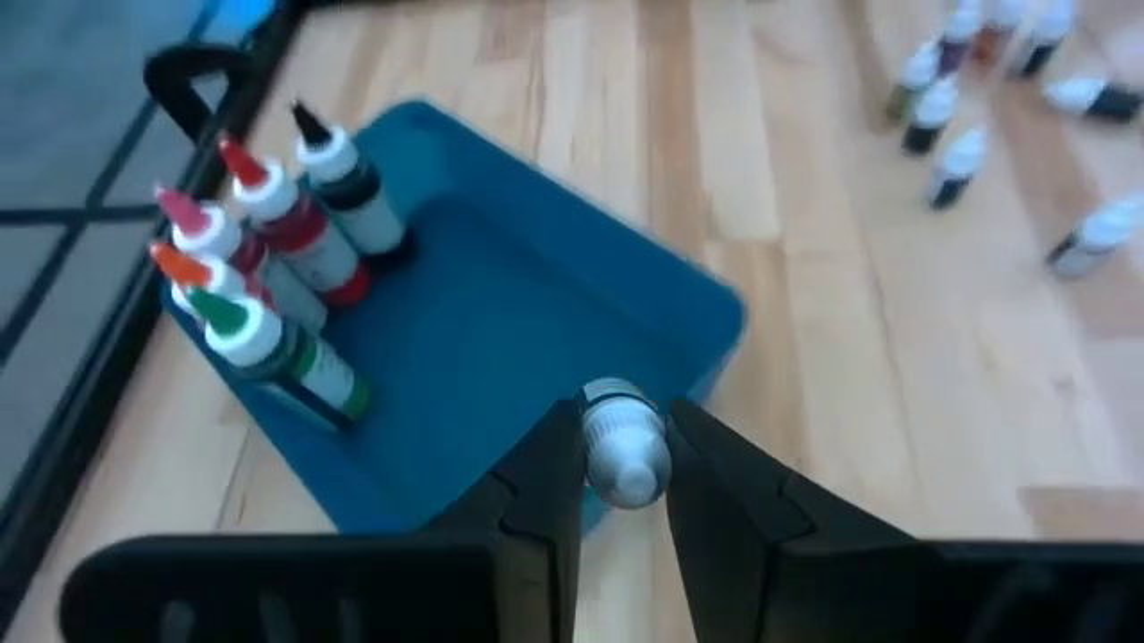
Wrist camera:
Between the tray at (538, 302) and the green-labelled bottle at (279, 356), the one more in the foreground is the green-labelled bottle.
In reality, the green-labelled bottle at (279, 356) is 2.9 centimeters wide.
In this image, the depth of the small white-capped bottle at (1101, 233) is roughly 27.8 centimeters.
